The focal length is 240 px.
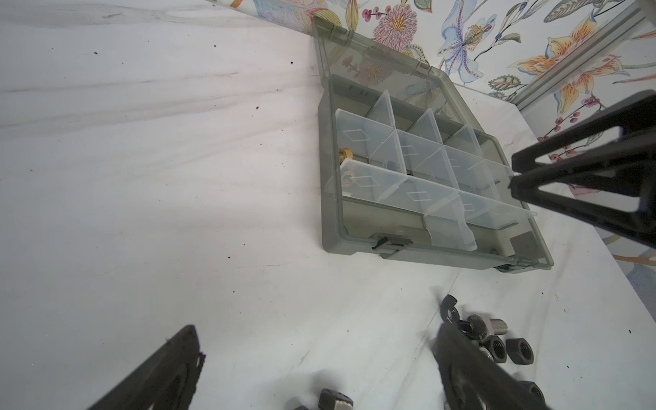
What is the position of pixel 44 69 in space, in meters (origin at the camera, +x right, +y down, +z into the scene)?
(-0.241, -0.108, 0.194)

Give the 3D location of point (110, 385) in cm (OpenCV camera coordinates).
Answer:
(-12.8, 9.9, 13.8)

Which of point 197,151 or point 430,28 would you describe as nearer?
point 197,151

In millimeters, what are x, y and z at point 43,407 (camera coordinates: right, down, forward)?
(-153, 102, 124)

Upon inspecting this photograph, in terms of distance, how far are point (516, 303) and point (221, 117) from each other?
0.414 m

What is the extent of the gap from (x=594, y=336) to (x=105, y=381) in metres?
0.558

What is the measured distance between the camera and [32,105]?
7.05 inches

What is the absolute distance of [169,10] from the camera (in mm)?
283

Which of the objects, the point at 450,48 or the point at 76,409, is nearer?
the point at 76,409

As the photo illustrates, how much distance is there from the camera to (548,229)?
43.8 centimetres

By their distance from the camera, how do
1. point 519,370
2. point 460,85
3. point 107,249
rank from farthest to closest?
point 460,85 > point 519,370 > point 107,249

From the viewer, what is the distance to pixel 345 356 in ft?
0.666

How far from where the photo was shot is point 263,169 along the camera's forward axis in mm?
244

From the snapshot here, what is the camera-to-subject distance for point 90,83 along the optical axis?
0.205 metres

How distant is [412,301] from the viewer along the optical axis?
0.254 m

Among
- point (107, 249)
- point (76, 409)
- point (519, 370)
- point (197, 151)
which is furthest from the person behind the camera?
point (519, 370)

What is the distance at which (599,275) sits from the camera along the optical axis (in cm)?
44.2

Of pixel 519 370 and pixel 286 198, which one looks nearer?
pixel 286 198

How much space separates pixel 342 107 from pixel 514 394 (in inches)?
11.79

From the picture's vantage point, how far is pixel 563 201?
0.529ft

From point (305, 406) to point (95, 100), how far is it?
291 mm

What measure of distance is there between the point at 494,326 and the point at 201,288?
291 mm

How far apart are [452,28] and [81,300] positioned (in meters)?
0.651
